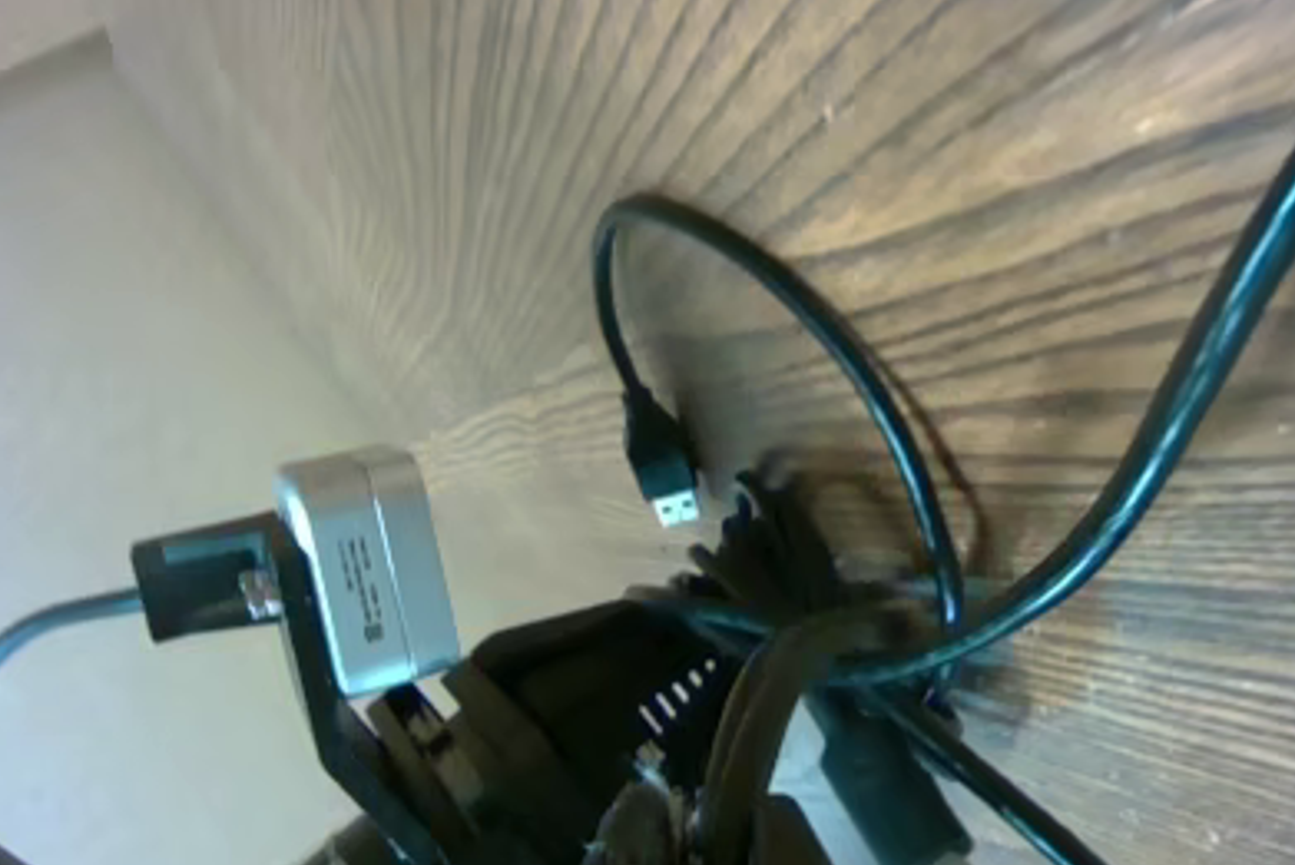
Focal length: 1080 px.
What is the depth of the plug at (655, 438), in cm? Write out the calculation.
Real span ≈ 3.9 cm
Edges: (643, 390), (677, 525)
Apparent span = √((677 − 643)² + (525 − 390)²) = 139 px
Depth = focal length × real span / apparent span = 1080 × 3.9 / 139 = 30.3 cm
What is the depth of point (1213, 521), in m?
0.15
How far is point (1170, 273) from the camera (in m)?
0.13
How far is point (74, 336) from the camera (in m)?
0.81
